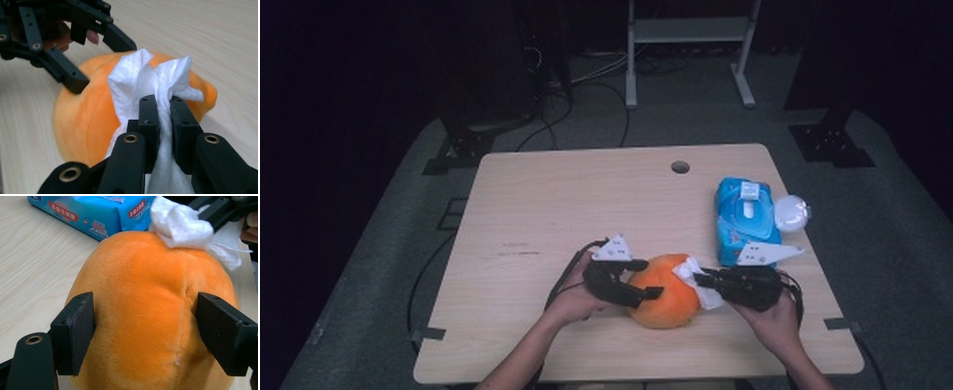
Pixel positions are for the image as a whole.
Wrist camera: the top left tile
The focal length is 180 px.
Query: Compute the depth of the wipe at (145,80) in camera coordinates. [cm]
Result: The wipe at (145,80) appears at a camera distance of 10.7cm.
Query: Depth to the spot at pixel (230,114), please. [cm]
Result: The image puts the spot at pixel (230,114) at a depth of 20.1cm.
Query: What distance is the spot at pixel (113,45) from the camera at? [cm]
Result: The camera sees the spot at pixel (113,45) at a depth of 19.1cm.
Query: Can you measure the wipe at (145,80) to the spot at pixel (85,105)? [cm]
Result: A string stretched from the wipe at (145,80) to the spot at pixel (85,105) would measure 4.1cm.
